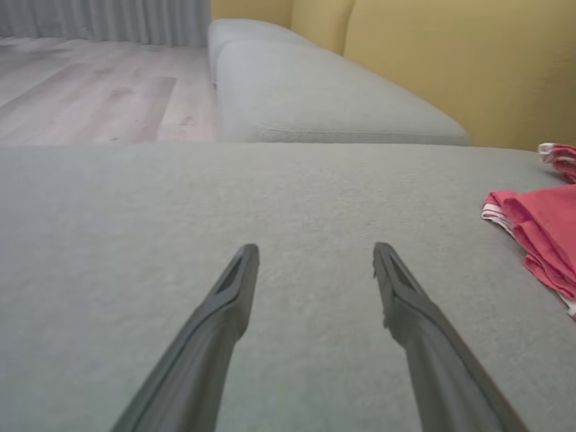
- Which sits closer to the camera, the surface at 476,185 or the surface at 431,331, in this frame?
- the surface at 431,331
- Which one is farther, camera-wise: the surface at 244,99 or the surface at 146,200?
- the surface at 244,99
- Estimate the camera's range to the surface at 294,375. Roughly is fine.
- about 14 cm
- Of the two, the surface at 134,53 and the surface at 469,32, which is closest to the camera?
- the surface at 469,32
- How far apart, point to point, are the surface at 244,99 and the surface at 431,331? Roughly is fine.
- about 68 cm
